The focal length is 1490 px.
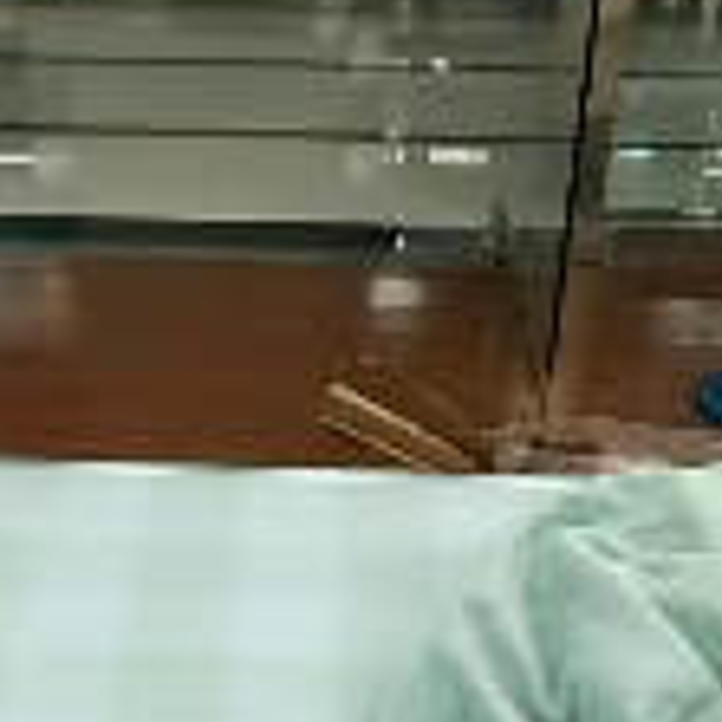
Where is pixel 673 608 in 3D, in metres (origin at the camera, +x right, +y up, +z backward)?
(0.093, -0.074, -0.445)

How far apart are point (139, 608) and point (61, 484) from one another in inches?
4.10

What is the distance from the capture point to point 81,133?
8.610 ft

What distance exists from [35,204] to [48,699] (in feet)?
7.27

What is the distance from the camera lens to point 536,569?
47.2 centimetres

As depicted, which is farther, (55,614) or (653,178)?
(653,178)

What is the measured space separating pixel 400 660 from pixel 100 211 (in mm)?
2193

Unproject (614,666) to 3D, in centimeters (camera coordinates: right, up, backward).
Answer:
(7.4, -8.9, -43.1)

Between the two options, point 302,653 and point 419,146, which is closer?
point 302,653

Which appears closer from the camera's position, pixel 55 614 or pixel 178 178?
pixel 55 614

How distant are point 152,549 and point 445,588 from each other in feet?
0.39

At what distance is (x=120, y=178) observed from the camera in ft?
8.63

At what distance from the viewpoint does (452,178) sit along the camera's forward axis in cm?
266.3

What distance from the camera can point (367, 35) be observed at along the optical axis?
2.65 metres

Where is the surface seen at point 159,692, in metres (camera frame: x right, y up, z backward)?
(-0.069, -0.113, -0.498)

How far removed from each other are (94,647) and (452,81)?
2228 mm

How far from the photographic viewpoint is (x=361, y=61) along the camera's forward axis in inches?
104.35

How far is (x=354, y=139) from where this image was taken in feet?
8.71

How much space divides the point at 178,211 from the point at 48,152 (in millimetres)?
245

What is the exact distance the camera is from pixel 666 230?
2.56m

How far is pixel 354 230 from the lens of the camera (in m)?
2.65
